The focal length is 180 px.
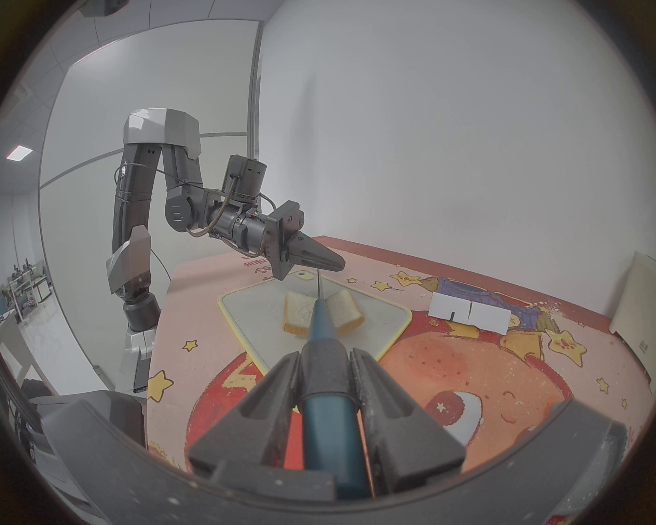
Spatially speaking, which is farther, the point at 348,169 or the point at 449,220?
the point at 348,169

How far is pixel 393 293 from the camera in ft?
0.97

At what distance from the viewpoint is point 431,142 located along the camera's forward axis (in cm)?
37.2

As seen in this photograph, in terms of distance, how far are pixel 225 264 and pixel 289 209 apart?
347mm

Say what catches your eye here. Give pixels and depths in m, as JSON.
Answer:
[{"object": "white knife holder", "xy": [471, 311], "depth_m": 0.194}]

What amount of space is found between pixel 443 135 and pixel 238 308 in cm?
59.5

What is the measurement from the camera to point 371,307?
254mm

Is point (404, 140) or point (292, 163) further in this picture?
point (292, 163)

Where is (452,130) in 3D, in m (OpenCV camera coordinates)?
(0.314, -0.329, 0.320)

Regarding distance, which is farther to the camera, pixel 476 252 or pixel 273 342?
pixel 476 252

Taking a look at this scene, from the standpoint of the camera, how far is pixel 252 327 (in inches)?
8.31

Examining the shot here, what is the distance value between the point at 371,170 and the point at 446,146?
249mm

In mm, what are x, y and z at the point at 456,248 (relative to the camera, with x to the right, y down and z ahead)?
(335, -34, 394)

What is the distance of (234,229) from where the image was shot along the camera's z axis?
21.3cm

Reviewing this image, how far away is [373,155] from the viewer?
52.0cm

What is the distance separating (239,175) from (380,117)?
529 mm

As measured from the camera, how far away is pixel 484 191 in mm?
309

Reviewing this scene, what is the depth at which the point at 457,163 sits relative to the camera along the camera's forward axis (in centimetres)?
34.1
